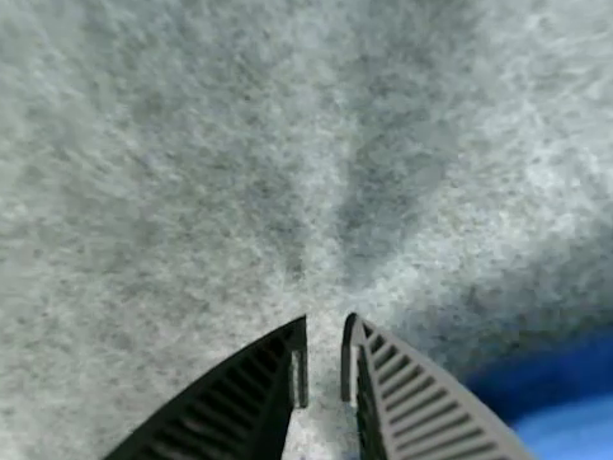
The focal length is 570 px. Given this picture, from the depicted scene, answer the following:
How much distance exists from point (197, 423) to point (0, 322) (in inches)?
2.84

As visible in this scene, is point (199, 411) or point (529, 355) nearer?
point (199, 411)

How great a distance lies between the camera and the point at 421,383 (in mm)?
104

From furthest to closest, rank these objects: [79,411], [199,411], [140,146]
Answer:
[79,411] → [140,146] → [199,411]

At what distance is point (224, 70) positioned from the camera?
112mm

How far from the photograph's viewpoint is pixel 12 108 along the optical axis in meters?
0.12

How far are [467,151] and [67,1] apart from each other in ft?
0.26

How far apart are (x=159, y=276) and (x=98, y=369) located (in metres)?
0.03

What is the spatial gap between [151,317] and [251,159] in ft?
0.15

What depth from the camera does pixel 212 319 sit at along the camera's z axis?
0.14 meters

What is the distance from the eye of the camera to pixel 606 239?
0.12 metres

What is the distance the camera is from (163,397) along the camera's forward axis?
0.478ft

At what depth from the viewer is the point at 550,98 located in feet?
0.36

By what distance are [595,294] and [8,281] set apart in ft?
0.44

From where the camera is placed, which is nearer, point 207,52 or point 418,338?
point 207,52

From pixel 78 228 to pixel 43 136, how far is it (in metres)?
0.02

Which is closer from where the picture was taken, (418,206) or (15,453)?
(418,206)

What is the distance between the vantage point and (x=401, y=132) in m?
0.11

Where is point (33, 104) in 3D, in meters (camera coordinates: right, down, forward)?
(-0.054, -0.025, 0.118)

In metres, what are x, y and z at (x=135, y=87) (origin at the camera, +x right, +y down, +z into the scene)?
(-0.033, -0.028, 0.115)

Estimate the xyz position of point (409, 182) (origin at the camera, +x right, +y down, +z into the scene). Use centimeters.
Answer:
(2.1, -1.0, 11.8)

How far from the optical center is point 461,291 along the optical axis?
127mm

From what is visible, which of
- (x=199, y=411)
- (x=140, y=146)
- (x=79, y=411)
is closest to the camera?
(x=199, y=411)
